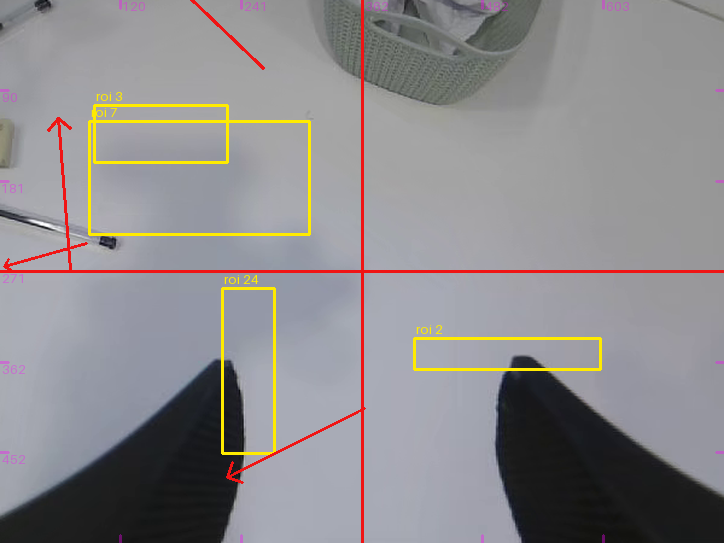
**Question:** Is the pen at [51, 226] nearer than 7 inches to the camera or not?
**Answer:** no

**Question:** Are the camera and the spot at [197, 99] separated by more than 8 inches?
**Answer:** yes

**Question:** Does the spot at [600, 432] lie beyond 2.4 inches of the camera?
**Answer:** yes

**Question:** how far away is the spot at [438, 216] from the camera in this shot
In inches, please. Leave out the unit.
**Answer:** 17.8

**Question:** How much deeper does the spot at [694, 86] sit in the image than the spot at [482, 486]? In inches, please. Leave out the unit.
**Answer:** 5.1

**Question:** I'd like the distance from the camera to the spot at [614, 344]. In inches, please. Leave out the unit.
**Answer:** 17.6

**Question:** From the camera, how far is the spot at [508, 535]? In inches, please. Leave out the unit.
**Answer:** 15.6

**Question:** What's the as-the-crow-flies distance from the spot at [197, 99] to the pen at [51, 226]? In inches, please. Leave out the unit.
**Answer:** 5.4

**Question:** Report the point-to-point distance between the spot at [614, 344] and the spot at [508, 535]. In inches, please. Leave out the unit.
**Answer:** 6.3

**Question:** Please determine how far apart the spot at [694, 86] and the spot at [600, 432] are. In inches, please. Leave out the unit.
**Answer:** 21.7

